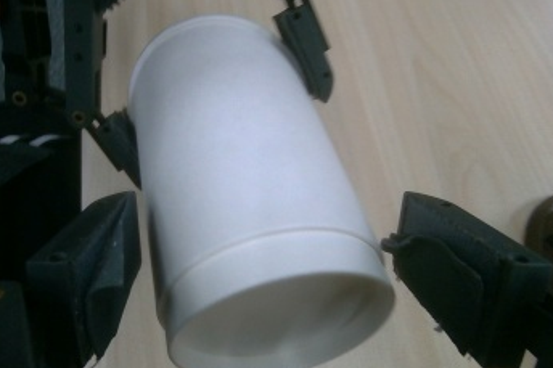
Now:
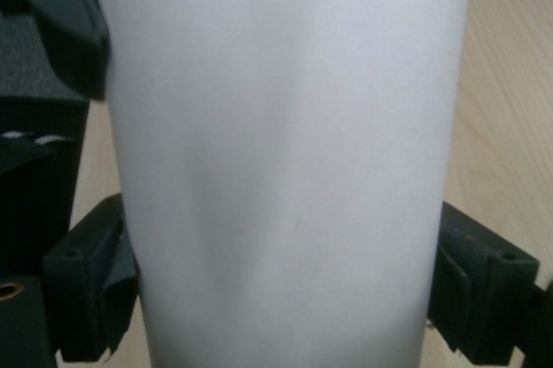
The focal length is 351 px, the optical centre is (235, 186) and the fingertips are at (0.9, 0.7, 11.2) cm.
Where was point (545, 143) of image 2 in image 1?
[507, 92]
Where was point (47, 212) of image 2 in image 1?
[56, 210]
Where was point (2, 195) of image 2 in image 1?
[12, 197]
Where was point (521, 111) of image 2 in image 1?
[485, 64]
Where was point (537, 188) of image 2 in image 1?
[500, 136]
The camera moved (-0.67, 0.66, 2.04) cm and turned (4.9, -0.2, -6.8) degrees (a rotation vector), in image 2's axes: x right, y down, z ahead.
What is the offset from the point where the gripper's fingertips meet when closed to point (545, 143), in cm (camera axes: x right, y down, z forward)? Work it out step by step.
In image 1: (507, 92)
Lens distortion: small
Corrected for the turn = (507, 92) rotated by (-4.9, 0.2, 6.8) degrees = (512, 155)
Disparity in x = 512 - 545 = -33 px
Pixels from centre = 512 - 235 = 277 px
Depth = (focal length * move right - pixels from centre * move ahead) / disparity = (351 * (-0.67) - 277 * 2.04) / (-33) = (-235.17 - 565.08) / (-33) = -800.25 / (-33) = 24.2 cm
Right of the camera: about 21.6 cm
Down from the camera: about -3.0 cm
Offset = (right, down, depth) - fingertips = (21.6, -3.0, 24.2) - (0.9, 0.7, 11.2) = (20.7, -3.7, 13.0) cm
Between the fingers? no
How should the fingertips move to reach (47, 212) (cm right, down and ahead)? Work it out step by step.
In image 1: (56, 210)
Lens distortion: small
Corrected for the turn = (56, 210) rotated by (-4.9, 0.2, 6.8) degrees = (53, 219)
Disparity in y = 219 - 212 = 7 px, too small to triangulate
Depth: about 27.7 cm
Right of the camera: about -15.0 cm
Down from the camera: about 2.1 cm
Offset = (right, down, depth) - fingertips = (-15.0, 2.1, 27.7) - (0.9, 0.7, 11.2) = (-15.9, 1.4, 16.5) cm
Between the fingers? no
